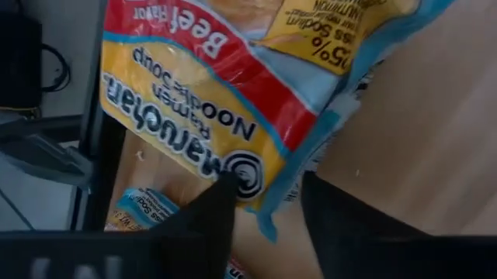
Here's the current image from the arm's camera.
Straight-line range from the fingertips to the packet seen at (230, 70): 0.053 meters.
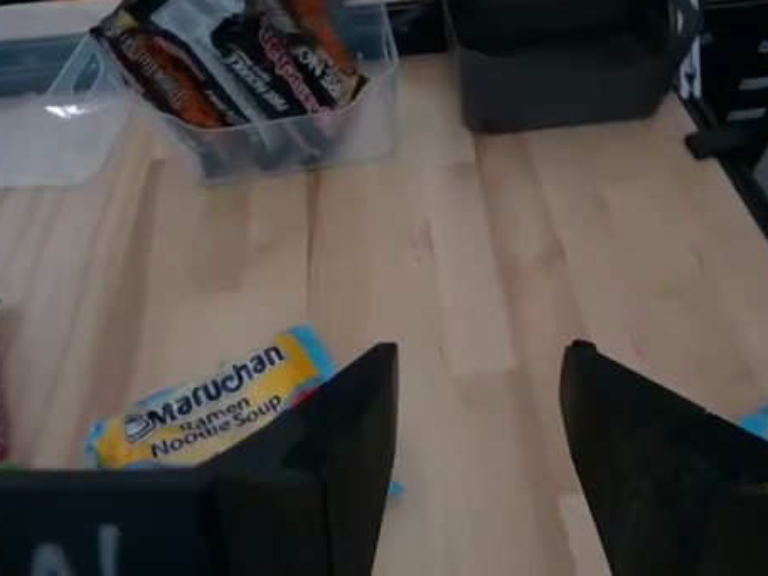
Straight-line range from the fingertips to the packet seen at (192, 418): 0.235 meters.
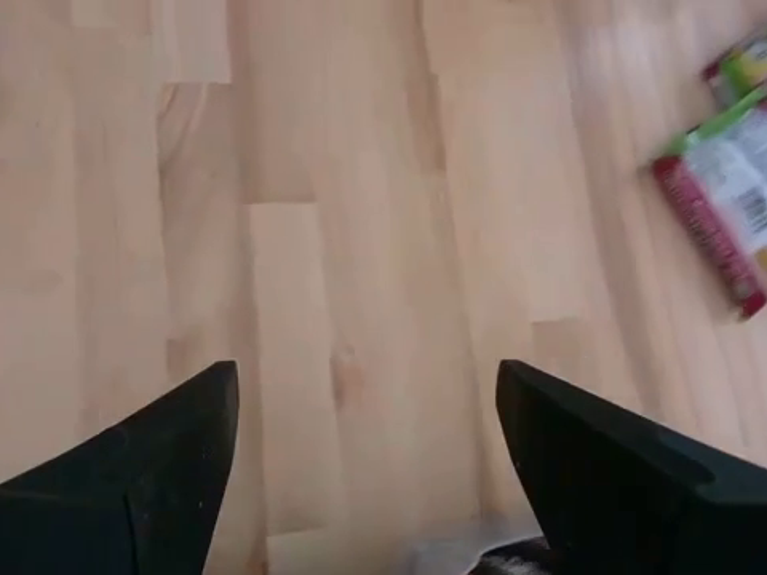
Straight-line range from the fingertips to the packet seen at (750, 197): 0.390 meters.
